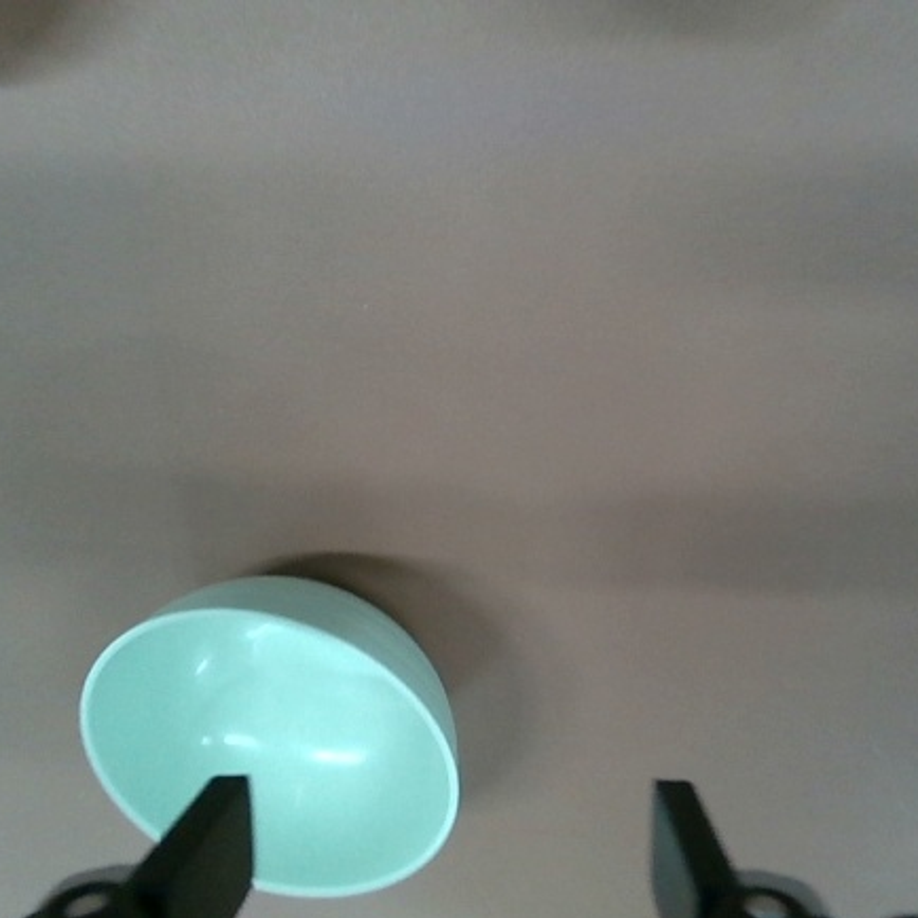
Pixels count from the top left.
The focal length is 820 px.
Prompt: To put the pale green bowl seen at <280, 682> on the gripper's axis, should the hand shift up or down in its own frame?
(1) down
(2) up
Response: 1

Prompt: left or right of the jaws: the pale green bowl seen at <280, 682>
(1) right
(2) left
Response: 2

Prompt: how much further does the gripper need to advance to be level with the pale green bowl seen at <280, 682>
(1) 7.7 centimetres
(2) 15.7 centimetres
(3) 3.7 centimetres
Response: 2

